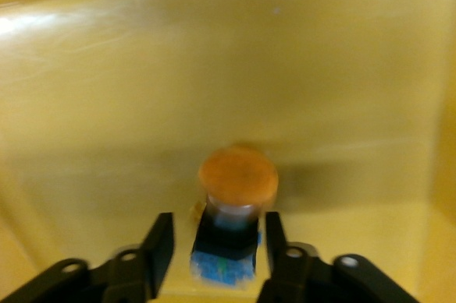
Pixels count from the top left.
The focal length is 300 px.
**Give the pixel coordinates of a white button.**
I don't see the white button anywhere in the frame.

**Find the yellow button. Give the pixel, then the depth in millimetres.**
236,195, 141mm

